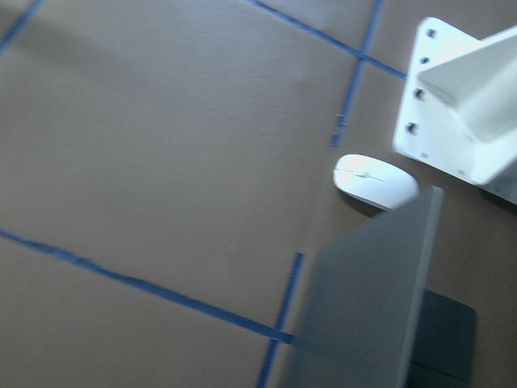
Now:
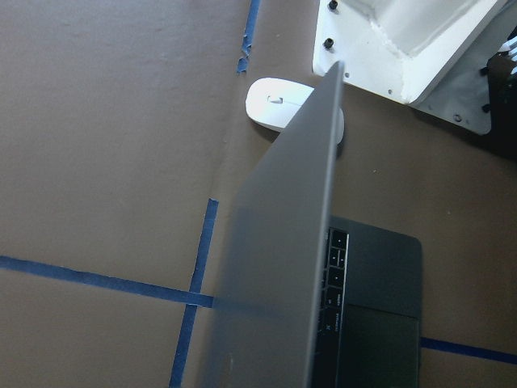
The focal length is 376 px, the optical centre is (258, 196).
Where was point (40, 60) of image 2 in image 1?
[182, 127]
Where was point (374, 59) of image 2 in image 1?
[449, 142]
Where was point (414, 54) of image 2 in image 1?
[486, 141]
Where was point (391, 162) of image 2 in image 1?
[456, 236]
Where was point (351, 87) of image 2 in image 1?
[427, 166]
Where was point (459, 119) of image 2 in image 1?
out of view
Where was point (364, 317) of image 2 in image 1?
[418, 374]
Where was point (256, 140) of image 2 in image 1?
[340, 205]
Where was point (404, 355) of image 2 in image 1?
out of view
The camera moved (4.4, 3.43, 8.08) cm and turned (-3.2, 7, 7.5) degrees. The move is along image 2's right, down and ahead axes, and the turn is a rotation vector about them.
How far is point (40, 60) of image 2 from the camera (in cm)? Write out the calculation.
Same point in image 1: (182, 127)
Lens distortion: small
Corrected for the turn = (182, 127) rotated by (3.2, -7, -7.5) degrees = (121, 116)
Parallax in x = 121 - 40 = 81 px
Pixels from centre = 121 - 258 = -137 px
Depth = (focal length · move right - pixels from centre · move ahead) / parallax = (376 · 4.4 - (-137) · 8.08) / 81 = (1654.4 - (-1106.96)) / 81 = 2761.36 / 81 = 34.1 cm
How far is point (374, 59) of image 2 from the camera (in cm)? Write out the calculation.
Same point in image 1: (449, 142)
Lens distortion: small
Corrected for the turn = (449, 142) rotated by (3.2, -7, -7.5) degrees = (387, 103)
Parallax in y = 103 - 59 = 44 px
Pixels from centre = 103 - 196 = -93 px
Depth = (focal length · move down - pixels from centre · move ahead) / parallax = (376 · 3.43 - (-93) · 8.08) / 44 = (1289.68 - (-751.44)) / 44 = 2041.12 / 44 = 46.4 cm
